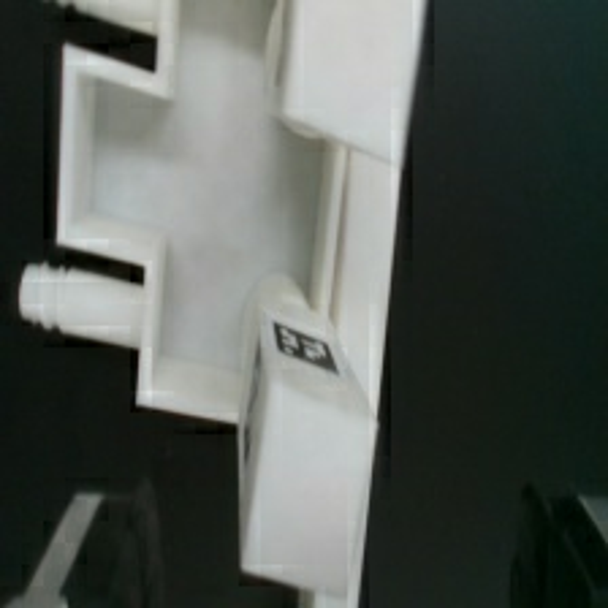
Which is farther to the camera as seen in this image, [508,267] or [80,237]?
[508,267]

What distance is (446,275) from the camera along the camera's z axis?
208mm

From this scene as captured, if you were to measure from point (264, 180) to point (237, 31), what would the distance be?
0.036 meters

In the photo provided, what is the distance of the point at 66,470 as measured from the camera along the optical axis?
19.2 centimetres

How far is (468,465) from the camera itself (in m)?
0.224

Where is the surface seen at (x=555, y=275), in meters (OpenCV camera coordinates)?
(0.125, -0.007, 0.218)

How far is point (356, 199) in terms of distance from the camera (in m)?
0.170

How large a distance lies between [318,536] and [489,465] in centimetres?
14.4

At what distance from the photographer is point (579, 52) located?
0.205 m

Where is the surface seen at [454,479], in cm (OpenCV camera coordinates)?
(7.6, 5.3, 22.4)

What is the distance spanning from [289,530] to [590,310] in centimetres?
18.9

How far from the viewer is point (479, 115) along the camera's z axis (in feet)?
0.658

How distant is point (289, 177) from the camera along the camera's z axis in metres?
0.190

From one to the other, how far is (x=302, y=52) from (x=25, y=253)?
141 millimetres

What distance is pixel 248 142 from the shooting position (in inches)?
7.31

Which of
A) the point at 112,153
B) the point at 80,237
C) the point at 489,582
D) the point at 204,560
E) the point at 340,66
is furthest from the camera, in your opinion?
the point at 489,582

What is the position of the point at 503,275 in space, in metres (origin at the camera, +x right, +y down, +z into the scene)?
(0.097, -0.007, 0.213)

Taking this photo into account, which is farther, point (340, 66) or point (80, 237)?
point (80, 237)

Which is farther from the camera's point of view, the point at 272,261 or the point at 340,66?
the point at 272,261

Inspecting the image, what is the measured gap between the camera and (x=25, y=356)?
0.183 m

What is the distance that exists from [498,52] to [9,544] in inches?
10.04

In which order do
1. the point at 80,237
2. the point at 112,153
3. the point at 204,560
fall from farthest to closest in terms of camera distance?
the point at 204,560 > the point at 112,153 > the point at 80,237

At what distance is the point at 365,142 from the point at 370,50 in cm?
1.2
